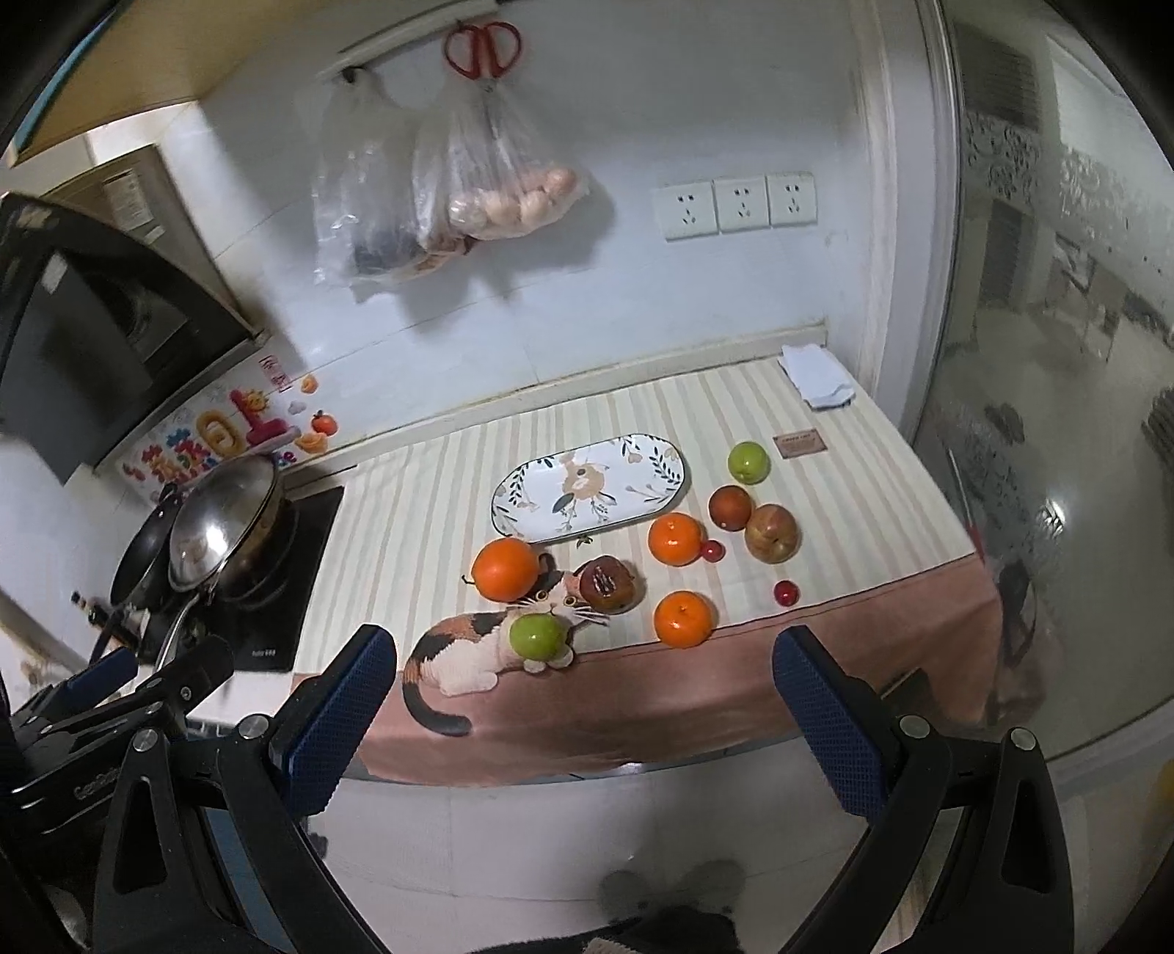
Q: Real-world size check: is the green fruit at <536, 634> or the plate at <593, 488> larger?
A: the plate
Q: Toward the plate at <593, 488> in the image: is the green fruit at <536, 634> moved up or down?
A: up
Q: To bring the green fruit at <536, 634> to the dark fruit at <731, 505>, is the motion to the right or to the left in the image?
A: right
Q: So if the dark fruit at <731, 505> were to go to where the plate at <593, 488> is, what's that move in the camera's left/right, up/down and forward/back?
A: left: 162 mm; up: 22 mm; forward: 117 mm
